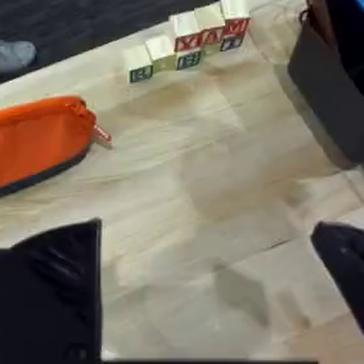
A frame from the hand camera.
farther from camera (pixel x=84, y=15 vs the holder @ x=358, y=75): Pixel x=84, y=15
pixel x=17, y=81 distance from lens: 56.9 centimeters
pixel x=307, y=209 depth (from camera): 55.4 centimeters
pixel x=50, y=153 depth value: 49.7 centimeters
distance camera to pixel x=133, y=306: 49.4 centimeters
distance the holder @ x=358, y=75 to pixel x=133, y=306: 32.4 centimeters
camera range to pixel x=317, y=138: 58.5 centimeters
pixel x=106, y=111 → pixel x=17, y=81 length: 12.0 centimeters
